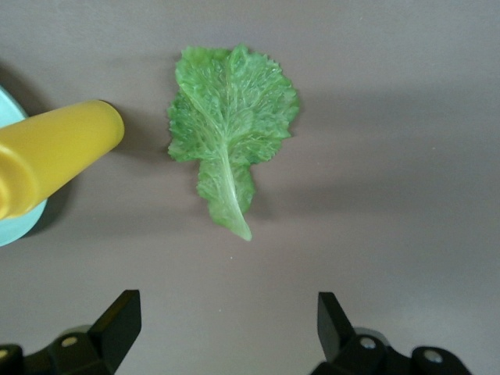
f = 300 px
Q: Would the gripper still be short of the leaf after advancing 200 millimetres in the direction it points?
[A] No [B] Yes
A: A
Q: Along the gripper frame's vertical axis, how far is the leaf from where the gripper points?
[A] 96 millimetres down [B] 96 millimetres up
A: B
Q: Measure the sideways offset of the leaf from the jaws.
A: 7 millimetres to the left
